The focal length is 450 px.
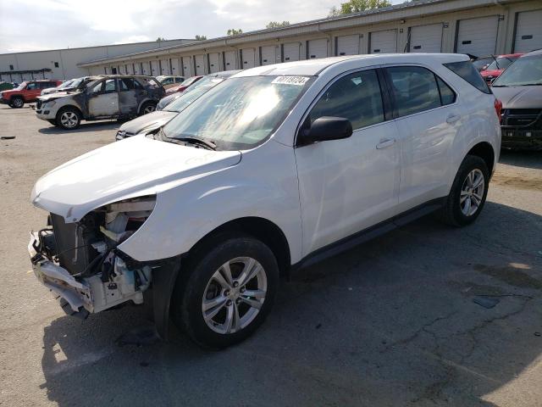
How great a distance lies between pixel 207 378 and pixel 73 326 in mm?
1305

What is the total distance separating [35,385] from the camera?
9.21 ft

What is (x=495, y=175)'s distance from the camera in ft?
24.6

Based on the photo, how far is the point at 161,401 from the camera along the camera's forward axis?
8.64ft

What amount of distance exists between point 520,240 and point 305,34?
84.9 feet

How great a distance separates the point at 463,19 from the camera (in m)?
20.4

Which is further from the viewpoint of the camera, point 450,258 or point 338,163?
point 450,258

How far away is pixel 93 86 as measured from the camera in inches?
667

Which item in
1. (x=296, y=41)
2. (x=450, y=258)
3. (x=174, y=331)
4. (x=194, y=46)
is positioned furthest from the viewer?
(x=194, y=46)

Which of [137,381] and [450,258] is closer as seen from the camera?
[137,381]

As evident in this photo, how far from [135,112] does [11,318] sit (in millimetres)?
15000

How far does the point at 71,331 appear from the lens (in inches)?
133

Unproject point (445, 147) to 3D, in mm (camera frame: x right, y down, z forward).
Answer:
(1749, -555, 4453)

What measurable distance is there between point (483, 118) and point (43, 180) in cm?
441

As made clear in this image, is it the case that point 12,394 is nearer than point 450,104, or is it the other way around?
point 12,394

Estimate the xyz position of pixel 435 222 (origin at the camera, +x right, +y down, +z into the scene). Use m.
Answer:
(1.97, 0.23, 5.32)

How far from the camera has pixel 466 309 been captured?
350 centimetres

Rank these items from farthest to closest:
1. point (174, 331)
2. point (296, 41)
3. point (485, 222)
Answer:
point (296, 41)
point (485, 222)
point (174, 331)

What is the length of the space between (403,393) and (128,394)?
1.65 meters

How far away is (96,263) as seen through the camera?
276cm

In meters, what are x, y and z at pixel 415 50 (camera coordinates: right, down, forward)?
(7.32, -7.75, 22.58)

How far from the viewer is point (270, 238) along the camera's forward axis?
325cm

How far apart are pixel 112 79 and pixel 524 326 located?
55.4 feet
